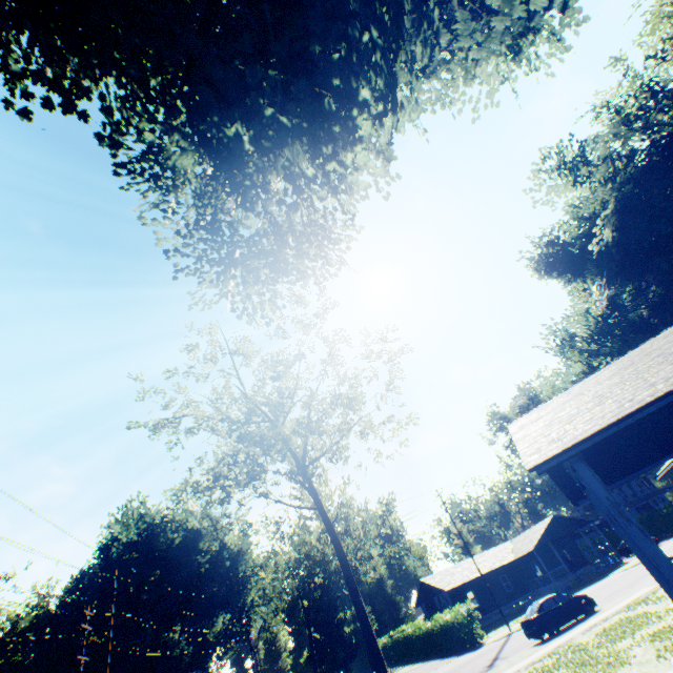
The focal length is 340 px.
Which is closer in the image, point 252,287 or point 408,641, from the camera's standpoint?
point 252,287

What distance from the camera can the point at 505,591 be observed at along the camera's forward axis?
4028 centimetres

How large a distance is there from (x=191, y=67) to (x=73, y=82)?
3550 mm

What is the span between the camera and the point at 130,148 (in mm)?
16812

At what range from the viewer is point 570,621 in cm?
2155

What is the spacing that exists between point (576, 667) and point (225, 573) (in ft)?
198

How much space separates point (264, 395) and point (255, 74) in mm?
14200

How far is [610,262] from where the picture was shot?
1858 cm

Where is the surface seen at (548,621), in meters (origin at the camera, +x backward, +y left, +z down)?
(-19.86, -12.51, 16.85)

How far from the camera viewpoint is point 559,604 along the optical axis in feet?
67.7

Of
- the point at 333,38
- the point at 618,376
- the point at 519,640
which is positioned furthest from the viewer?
the point at 519,640

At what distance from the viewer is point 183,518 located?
185ft

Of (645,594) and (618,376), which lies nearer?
(618,376)

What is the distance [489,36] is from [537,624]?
3224 cm

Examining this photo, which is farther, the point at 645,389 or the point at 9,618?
the point at 9,618

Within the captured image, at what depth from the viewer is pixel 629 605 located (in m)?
18.6

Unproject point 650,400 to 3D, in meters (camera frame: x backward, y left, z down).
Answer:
(-4.92, -4.59, 0.93)

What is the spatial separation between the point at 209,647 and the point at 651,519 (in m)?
62.7

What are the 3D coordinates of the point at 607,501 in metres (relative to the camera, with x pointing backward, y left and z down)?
(-5.18, -4.17, 2.54)

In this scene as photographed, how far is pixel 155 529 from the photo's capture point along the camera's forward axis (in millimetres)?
49906

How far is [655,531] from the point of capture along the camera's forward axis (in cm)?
4450

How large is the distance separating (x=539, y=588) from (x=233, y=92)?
54.1 meters

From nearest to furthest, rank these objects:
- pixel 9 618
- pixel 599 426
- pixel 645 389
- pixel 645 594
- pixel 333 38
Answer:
pixel 599 426, pixel 645 389, pixel 333 38, pixel 645 594, pixel 9 618
